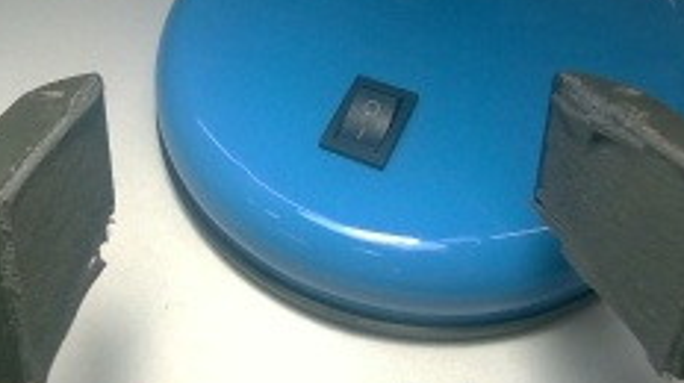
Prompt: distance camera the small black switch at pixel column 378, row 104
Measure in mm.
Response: 144mm

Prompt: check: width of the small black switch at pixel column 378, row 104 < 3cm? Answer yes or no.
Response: yes

